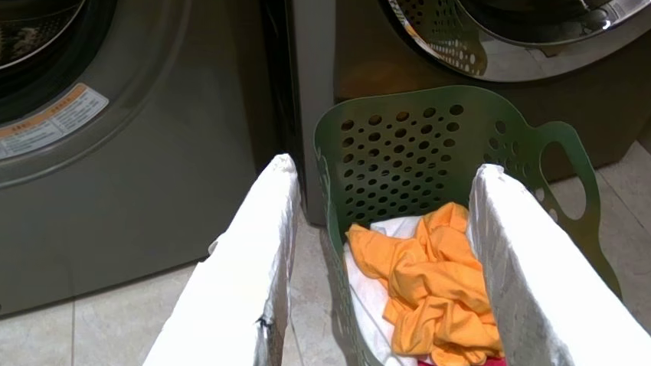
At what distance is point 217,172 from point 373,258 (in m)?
0.249

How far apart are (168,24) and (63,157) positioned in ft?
0.697

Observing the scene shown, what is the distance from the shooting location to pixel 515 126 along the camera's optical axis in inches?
25.47

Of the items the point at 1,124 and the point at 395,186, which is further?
the point at 395,186

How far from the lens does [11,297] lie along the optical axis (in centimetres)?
73.6

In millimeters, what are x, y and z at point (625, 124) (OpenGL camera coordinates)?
(526, 103, -862)

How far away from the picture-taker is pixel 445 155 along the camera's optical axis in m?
0.757

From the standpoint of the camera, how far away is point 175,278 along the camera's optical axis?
82.7 cm

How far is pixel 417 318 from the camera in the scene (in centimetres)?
64.0

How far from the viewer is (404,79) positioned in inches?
25.59

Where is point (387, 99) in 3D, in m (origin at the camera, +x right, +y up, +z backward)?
(0.081, 0.110, -0.663)

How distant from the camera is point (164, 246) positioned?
2.528 ft

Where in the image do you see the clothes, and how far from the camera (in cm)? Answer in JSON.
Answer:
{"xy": [436, 296], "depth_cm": 62.6}

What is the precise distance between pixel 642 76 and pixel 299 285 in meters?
0.639

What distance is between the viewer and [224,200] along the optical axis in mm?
748

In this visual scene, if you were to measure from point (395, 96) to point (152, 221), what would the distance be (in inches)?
15.28

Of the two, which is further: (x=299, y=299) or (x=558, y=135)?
(x=299, y=299)
